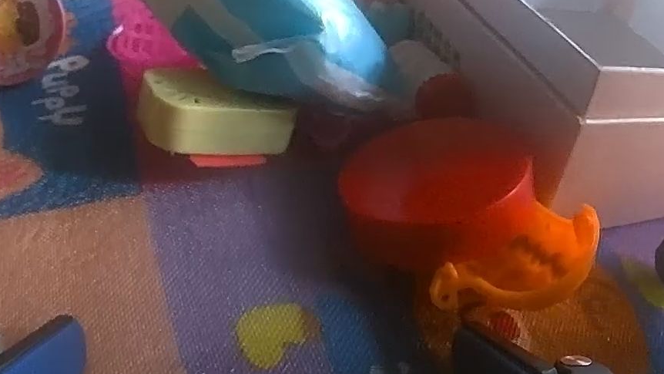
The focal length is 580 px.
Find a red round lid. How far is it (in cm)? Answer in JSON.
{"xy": [434, 194], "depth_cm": 16.1}
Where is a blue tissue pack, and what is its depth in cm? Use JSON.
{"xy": [265, 25], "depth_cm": 17.9}
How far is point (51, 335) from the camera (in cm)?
12.1
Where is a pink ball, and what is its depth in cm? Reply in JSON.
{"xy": [8, 36], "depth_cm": 24.7}
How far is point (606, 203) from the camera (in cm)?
17.8
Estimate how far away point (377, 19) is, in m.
0.261
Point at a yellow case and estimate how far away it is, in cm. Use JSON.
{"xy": [215, 121], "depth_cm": 19.1}
